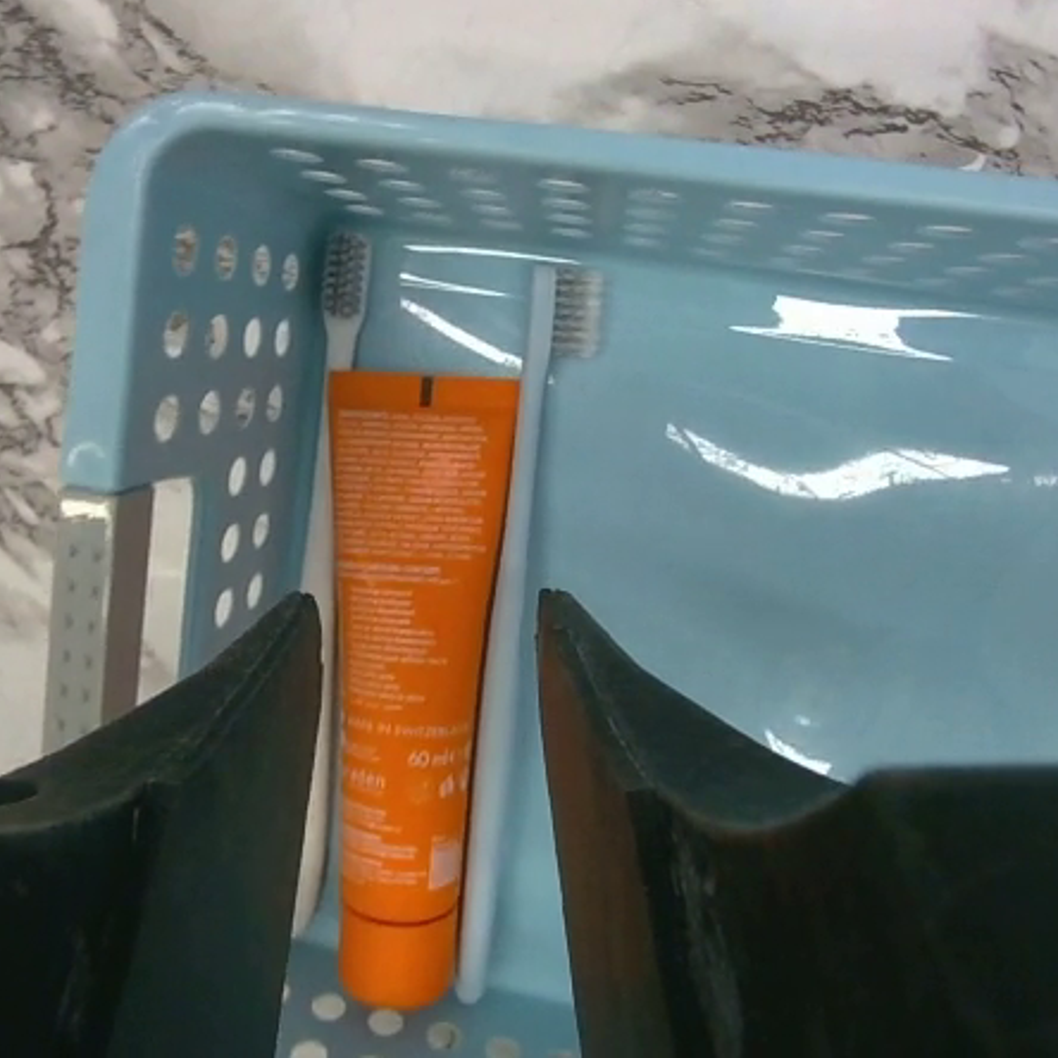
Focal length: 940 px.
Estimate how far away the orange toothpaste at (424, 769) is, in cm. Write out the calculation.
Actual size ≈ 15.0 cm
Edges: (424, 377), (424, 1004)
Apparent size = 1004 − 377 = 627 px
Depth = focal length × actual size ÷ apparent size = 940 × 15.0 ÷ 627 = 22.5 cm
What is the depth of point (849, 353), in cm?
21.1
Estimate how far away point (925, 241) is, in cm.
15.2
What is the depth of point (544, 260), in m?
0.216
